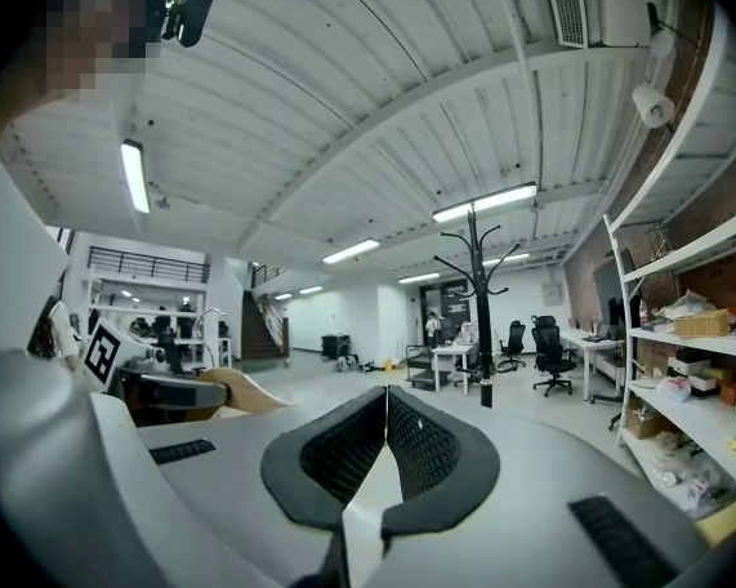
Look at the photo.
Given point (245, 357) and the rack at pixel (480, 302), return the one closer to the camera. The rack at pixel (480, 302).
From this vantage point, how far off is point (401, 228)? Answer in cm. Roughly 333.2 cm.
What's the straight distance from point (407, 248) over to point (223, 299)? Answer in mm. Roughly 5300 mm.
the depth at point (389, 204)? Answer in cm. Roughly 261.2 cm.
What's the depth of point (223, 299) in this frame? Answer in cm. Roughly 502.9 cm.
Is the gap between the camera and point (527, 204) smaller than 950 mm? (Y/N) N.
